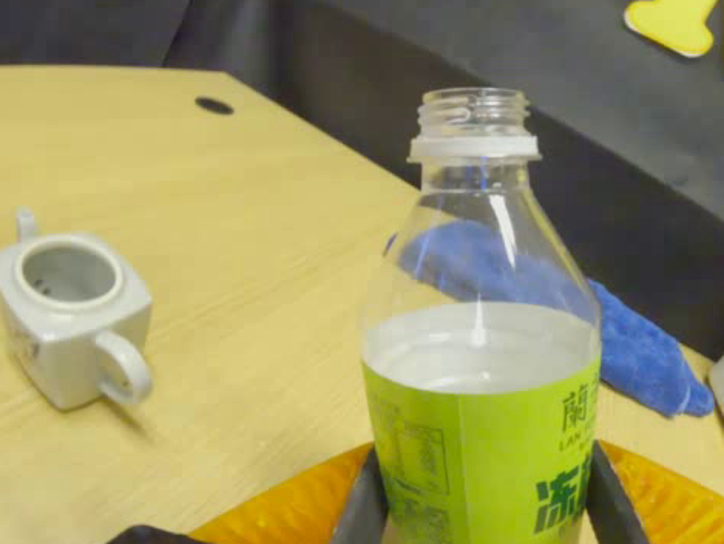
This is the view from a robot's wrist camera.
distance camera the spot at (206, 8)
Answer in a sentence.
It's roughly 33.5 inches from the lens.
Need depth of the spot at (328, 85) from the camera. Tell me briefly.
Maybe 29.2 inches.
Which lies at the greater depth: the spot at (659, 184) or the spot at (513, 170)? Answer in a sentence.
I'd go with the spot at (659, 184).
